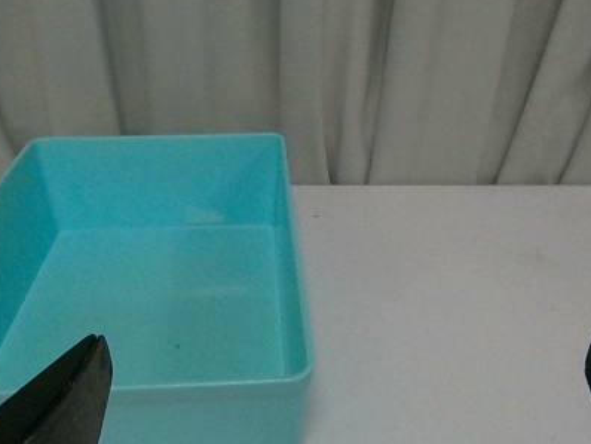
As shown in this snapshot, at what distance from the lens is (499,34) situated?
58.2cm

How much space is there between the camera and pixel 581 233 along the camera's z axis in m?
0.638

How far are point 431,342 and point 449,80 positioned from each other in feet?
0.907

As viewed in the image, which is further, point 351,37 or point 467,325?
point 351,37

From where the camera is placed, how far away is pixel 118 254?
563 mm

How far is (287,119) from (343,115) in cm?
6.0

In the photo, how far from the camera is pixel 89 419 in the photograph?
3.62 inches

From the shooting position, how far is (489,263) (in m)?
0.582

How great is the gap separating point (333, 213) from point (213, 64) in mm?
206

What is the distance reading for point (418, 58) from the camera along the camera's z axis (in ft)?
1.932

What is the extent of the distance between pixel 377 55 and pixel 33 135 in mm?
376

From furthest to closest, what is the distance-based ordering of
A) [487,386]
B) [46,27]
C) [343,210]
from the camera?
[343,210] → [46,27] → [487,386]

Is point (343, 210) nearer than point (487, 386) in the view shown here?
No

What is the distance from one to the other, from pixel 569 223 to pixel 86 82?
0.536 metres

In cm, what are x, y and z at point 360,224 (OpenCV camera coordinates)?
(6.9, 0.3, 64.2)

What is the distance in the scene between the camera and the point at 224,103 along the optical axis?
60.8cm

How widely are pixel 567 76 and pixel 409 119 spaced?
16.9 centimetres

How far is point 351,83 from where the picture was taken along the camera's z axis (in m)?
0.600

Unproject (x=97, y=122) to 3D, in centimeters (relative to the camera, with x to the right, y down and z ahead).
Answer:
(-20.4, -10.3, 60.5)

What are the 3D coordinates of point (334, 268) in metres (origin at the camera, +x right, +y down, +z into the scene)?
(0.037, 0.044, 0.568)

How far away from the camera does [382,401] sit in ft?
1.390

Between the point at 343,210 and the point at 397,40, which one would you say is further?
the point at 343,210

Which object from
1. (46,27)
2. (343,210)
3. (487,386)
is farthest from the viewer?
(343,210)
